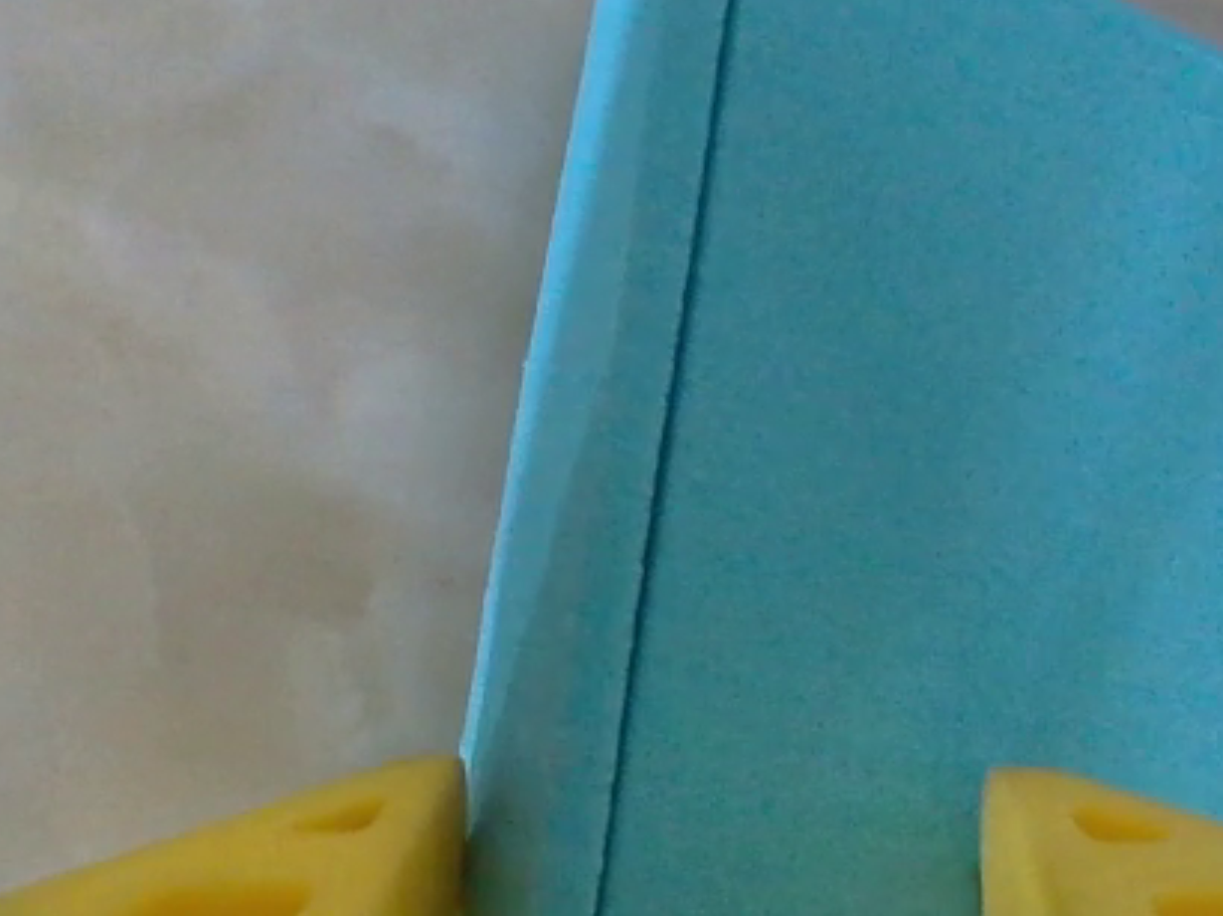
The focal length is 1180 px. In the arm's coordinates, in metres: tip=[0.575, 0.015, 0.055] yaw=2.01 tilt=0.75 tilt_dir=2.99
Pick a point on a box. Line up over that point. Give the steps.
Box: pixel (1102, 565)
Where the gripper would land: (725, 821)
Gap right in the picture ≈ 0.040 m
Gap up in the picture ≈ 0.021 m
Picture right, in the arm's axes = (cos(yaw), sin(yaw)) = (cos(2.01), sin(2.01)) = (-0.425, 0.905)
Picture up, in the arm's axes = (-sin(yaw), cos(yaw)) = (-0.905, -0.425)
Move = gap right × picture right + gap up × picture up = 0.040 × (-0.425, 0.905) + 0.021 × (-0.905, -0.425) = (-0.036, 0.027) m
New position = tip + move = (0.575, 0.015) + (-0.036, 0.027) = (0.539, 0.042) m
Length of the move = √((-0.036)² + 0.027²) = 0.045 m
Already lined up (within 0.02 m)? 0.045 ≥ 0.02, so no
